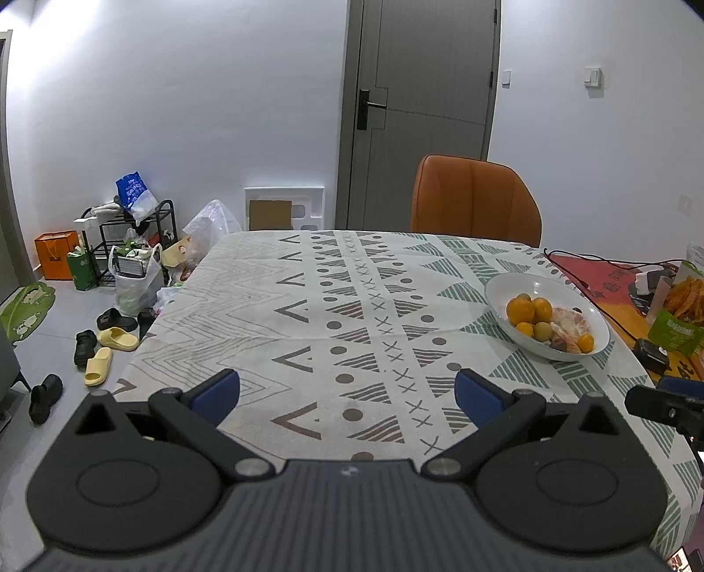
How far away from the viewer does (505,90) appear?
4.670 ft

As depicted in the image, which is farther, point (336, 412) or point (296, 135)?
point (296, 135)

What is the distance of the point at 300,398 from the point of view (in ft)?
0.970

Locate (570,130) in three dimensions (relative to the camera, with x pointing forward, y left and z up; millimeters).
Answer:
(1000, -918, 676)

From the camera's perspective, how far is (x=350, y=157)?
1.704m

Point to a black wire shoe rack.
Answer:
(169, 218)

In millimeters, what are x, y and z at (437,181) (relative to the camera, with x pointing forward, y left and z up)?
(865, -249, 316)

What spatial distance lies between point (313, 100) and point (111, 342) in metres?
1.614

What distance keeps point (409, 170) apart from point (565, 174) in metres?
0.900

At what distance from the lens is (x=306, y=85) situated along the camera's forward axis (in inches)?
58.09

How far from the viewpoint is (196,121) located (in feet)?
4.913

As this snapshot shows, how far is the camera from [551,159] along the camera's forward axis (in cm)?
117.3

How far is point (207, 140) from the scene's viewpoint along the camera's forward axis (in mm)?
1567

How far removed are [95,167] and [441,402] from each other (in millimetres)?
2278

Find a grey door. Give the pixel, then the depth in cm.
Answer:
[423, 110], 158.7 cm

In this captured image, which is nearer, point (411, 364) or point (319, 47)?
point (411, 364)

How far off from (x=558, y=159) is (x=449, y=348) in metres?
1.265

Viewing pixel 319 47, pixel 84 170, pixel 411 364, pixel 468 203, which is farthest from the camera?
pixel 84 170

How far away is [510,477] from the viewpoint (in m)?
0.052
